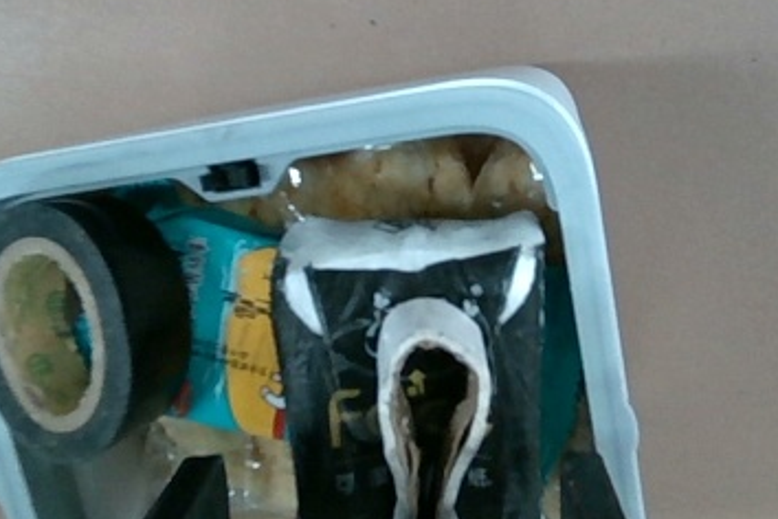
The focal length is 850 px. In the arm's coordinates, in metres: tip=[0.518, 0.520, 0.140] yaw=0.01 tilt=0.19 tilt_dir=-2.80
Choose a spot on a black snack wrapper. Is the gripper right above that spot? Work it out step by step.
Black snack wrapper: at (332, 421)
Where the gripper would land: (393, 489)
Error right in the picture ≈ -0.012 m
Error up in the picture ≈ 0.013 m
Picture right, in the arm's axes = (cos(yaw), sin(yaw)) = (cos(0.01), sin(0.01)) = (1.000, 0.010)
Picture up, in the arm's axes = (-sin(yaw), cos(yaw)) = (-0.010, 1.000)
Move = error right × picture right + error up × picture up = -0.012 × (1.000, 0.010) + 0.013 × (-0.010, 1.000) = (-0.012, 0.013) m
New position = tip + move = (0.518, 0.520) + (-0.012, 0.013) = (0.506, 0.533) m
Distance to move = √((-0.012)² + 0.013²) = 0.018 m
Lined up (within 0.02 m)? 0.018 < 0.02, so yes
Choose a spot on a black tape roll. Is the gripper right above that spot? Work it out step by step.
Black tape roll: at (60, 317)
Where the gripper would land: (393, 489)
Error right in the picture ≈ -0.085 m
Error up in the picture ≈ 0.022 m
Picture right, in the arm's axes = (cos(yaw), sin(yaw)) = (cos(0.01), sin(0.01)) = (1.000, 0.010)
Picture up, in the arm's axes = (-sin(yaw), cos(yaw)) = (-0.010, 1.000)
Move = error right × picture right + error up × picture up = -0.085 × (1.000, 0.010) + 0.022 × (-0.010, 1.000) = (-0.085, 0.021) m
New position = tip + move = (0.518, 0.520) + (-0.085, 0.021) = (0.433, 0.541) m
Distance to move = √((-0.085)² + 0.021²) = 0.088 m
Lined up (within 0.02 m)? 0.088 ≥ 0.02, so no
